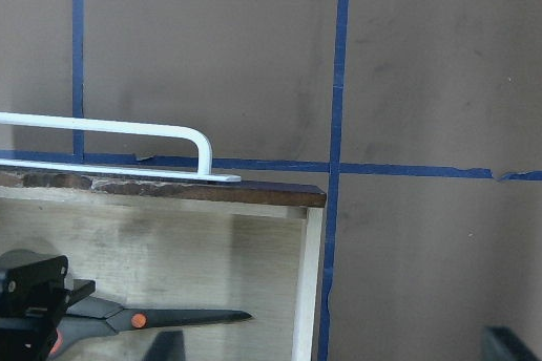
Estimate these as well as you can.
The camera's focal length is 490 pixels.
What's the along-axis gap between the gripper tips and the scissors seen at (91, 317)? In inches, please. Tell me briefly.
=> Approx. 7.3 inches.
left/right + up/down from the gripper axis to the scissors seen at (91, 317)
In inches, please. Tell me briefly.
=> Move 6.2 inches to the left and 2.9 inches down.
